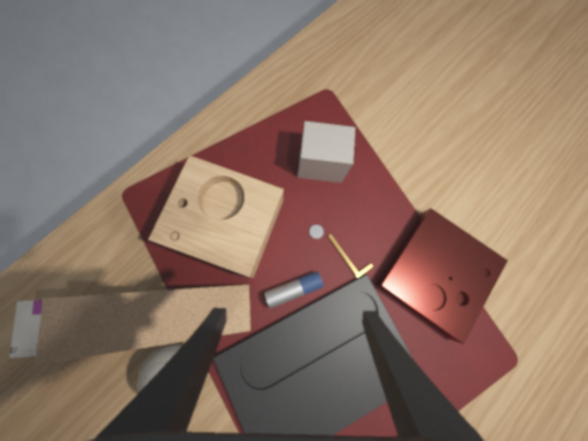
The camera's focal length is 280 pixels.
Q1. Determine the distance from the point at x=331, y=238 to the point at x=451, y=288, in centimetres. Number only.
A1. 15.5

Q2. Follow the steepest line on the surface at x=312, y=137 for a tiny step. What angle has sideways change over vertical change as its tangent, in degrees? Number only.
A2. 90

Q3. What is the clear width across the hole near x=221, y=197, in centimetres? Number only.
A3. 5.4

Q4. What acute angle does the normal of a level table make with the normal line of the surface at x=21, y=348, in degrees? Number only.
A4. 0

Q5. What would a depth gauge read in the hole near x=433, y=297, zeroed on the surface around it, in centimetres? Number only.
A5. 0.5

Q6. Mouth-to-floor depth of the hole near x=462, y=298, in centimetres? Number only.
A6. 0.9

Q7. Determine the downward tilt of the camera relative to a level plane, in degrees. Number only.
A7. 77

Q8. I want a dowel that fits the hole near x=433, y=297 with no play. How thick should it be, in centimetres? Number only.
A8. 3.1

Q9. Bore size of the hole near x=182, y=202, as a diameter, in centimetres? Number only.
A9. 1.2

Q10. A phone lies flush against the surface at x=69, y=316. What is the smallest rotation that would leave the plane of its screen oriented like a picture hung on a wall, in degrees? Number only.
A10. 60

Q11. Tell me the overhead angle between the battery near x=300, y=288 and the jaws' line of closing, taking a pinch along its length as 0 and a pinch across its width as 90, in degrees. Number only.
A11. 22

